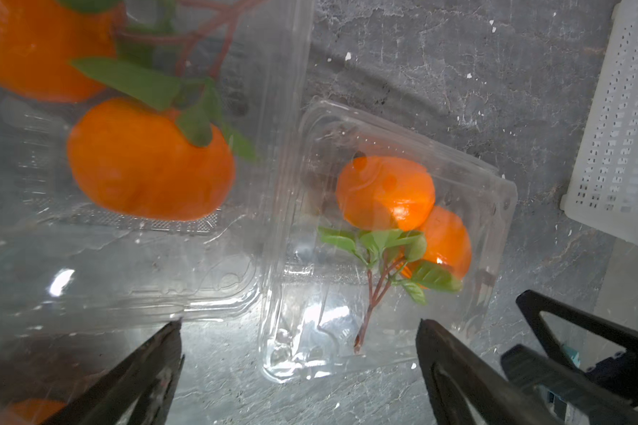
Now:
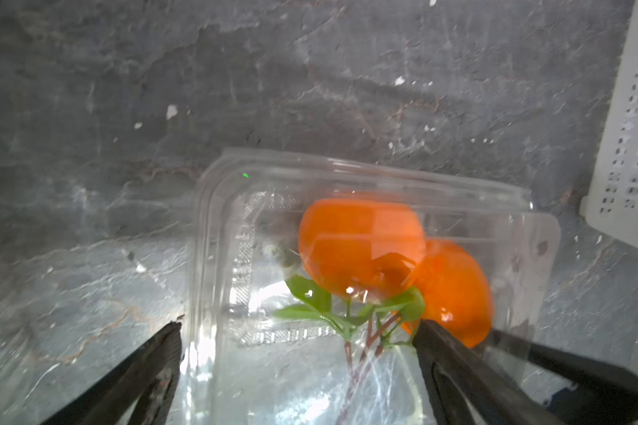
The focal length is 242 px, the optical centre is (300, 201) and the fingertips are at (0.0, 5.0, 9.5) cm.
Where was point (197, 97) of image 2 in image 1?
[363, 51]
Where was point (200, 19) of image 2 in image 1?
[375, 3]
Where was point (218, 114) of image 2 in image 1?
[371, 66]
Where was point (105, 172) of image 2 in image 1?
[306, 85]
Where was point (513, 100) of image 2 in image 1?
[529, 109]
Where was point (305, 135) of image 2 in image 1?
[413, 95]
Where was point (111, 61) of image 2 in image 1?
[326, 14]
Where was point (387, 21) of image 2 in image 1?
[468, 35]
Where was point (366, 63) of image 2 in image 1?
[453, 58]
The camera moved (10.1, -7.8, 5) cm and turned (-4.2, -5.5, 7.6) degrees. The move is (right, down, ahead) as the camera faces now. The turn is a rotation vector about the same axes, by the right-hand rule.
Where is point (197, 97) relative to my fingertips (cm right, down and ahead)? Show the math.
Same point in image 1: (363, 51)
Lens distortion: small
Corrected for the turn = (363, 51) rotated by (4.2, 5.5, -7.6) degrees = (369, 11)
Shift in x = 369 − 197 = 172 px
Pixels from centre = 369 − 300 = 69 px
Depth = (focal length × move right − pixels from centre × move ahead) ÷ shift = (242 × 10.1 − 69 × 5) ÷ 172 = (2444.2 − 345) ÷ 172 = 2099.2 ÷ 172 = 12.2 cm
Right of the camera ≈ -5.2 cm
Down from the camera ≈ -4.9 cm
From the fingertips = (right, down, depth) − fingertips = (-5.2, -4.9, 12.2) − (0.0, 5.0, 9.5) = (-5.2, -9.9, 2.7) cm
Between the fingers? no
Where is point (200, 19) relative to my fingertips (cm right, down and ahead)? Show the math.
Same point in image 1: (375, 3)
Lens distortion: small
Corrected for the turn = (375, 3) rotated by (4.2, 5.5, -7.6) degrees = (376, -47)
Shift in x = 376 − 200 = 176 px
Pixels from centre = 376 − 300 = 76 px
Depth = (focal length × move right − pixels from centre × move ahead) ÷ shift = (242 × 10.1 − 76 × 5) ÷ 176 = (2444.2 − 380) ÷ 176 = 2064.2 ÷ 176 = 11.7 cm
Right of the camera ≈ -4.8 cm
Down from the camera ≈ -8.3 cm
From the fingertips = (right, down, depth) − fingertips = (-4.8, -8.3, 11.7) − (0.0, 5.0, 9.5) = (-4.8, -13.3, 2.2) cm
Between the fingers? no
